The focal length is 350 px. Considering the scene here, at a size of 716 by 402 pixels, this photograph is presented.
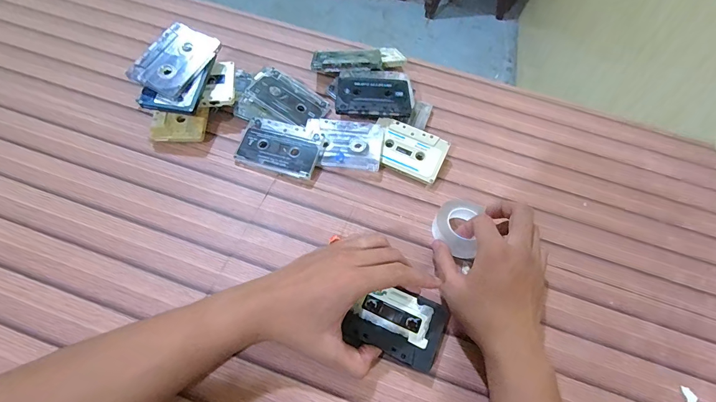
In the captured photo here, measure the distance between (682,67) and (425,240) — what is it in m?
0.646

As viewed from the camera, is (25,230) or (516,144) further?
(516,144)

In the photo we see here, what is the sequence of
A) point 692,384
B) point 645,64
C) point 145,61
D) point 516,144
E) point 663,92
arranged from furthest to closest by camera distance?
point 645,64, point 663,92, point 516,144, point 145,61, point 692,384

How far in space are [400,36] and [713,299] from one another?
182.7 cm

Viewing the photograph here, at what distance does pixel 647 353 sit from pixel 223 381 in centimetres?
41.3

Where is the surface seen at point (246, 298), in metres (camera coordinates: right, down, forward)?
(-0.093, 0.081, 0.293)

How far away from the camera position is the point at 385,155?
0.448 metres

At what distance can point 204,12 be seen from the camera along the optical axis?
699 millimetres

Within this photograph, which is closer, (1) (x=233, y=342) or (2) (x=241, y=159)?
(1) (x=233, y=342)

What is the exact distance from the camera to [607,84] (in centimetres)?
88.5

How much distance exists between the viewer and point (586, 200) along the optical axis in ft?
1.485

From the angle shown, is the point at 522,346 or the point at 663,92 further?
the point at 663,92

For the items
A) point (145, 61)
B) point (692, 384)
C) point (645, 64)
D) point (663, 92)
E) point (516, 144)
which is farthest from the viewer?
point (645, 64)

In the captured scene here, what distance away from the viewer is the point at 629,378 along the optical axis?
335 mm

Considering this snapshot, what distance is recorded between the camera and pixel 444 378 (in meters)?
0.324

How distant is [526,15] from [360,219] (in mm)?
2064

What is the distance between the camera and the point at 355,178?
442mm

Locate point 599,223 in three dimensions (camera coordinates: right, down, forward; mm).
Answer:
(296, 28, 433)

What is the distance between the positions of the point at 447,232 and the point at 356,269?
14.3cm

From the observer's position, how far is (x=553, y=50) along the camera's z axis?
1.384m

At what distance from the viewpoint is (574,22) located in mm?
1272

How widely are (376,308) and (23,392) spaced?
265 millimetres

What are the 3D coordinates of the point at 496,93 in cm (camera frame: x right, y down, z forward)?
(21.6, -16.7, 55.1)
